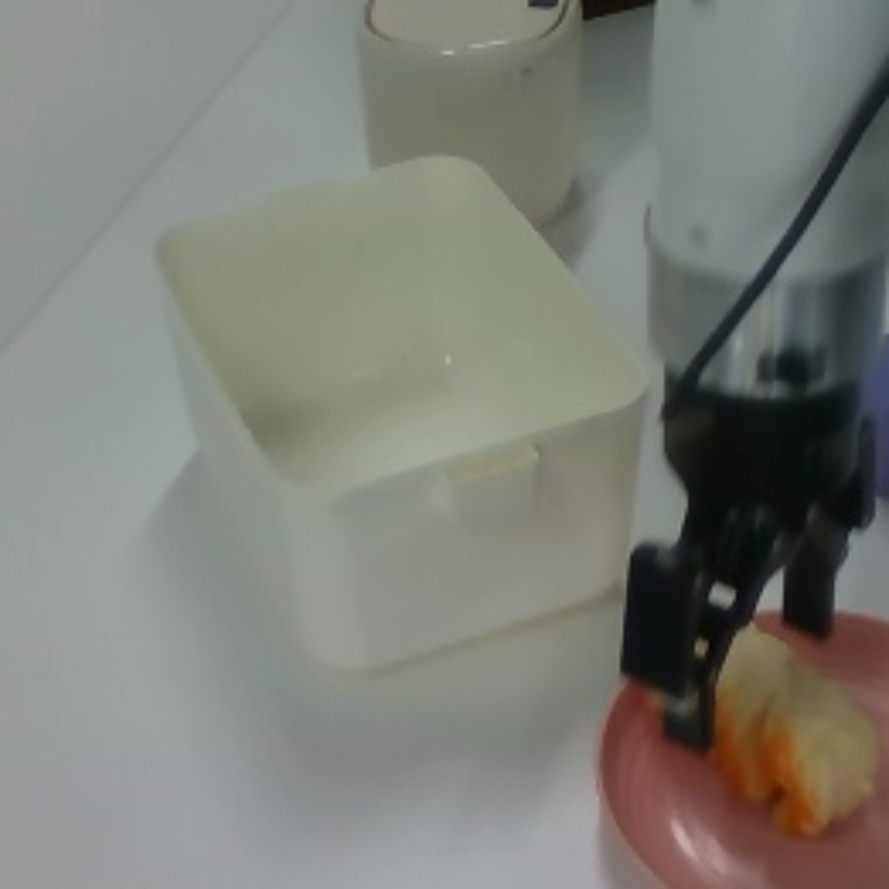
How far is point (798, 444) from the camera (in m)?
0.760
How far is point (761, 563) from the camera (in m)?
0.797
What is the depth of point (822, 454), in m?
0.767
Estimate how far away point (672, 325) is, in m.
0.751
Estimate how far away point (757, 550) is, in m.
0.799
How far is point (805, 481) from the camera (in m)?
0.769
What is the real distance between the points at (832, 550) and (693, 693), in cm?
8.9
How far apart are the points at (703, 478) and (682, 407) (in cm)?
2.9
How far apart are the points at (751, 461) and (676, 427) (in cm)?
3.3
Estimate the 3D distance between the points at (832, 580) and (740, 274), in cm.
20.6
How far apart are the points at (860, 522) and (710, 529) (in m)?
0.112
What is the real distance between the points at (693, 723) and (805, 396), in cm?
14.8
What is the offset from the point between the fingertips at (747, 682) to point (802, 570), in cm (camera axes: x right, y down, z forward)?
2.5, -4.5, 1.3
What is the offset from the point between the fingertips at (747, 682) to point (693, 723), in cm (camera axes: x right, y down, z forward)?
-3.0, 0.8, -4.4
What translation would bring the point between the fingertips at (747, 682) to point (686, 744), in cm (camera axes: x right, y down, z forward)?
-3.2, 1.7, -4.3
